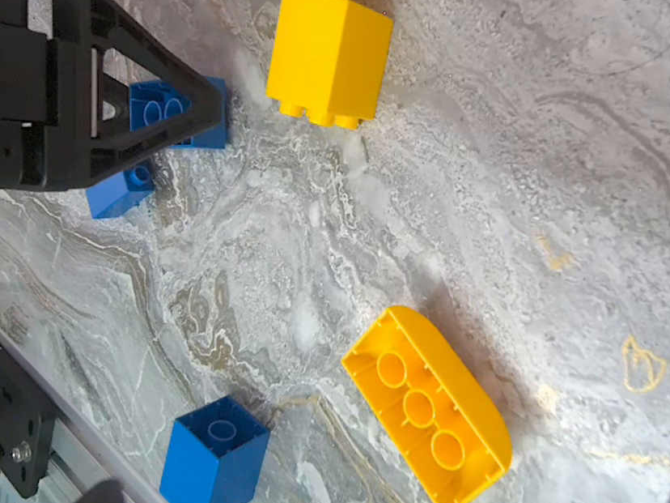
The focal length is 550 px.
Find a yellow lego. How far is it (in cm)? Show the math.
Position in the image: (439, 418)
Edge pixels: (388, 433), (473, 377)
Size in the image = sqrt((473 - 388)^2 + (433 - 377)^2) = 102 px
Physical size: about 3.8 cm
Depth = focal length * physical size / size in the image = 550 * 3.8 / 102 = 20.5 cm
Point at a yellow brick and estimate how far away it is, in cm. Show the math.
Position in the image: (332, 36)
Edge pixels: (272, 51), (384, 70)
Size in the image = sqrt((384 - 272)^2 + (70 - 51)^2) = 114 px
Physical size: about 4.4 cm
Depth = focal length * physical size / size in the image = 550 * 4.4 / 114 = 21.2 cm
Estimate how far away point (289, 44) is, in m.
0.21
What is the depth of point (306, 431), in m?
0.25
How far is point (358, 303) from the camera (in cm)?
23.6
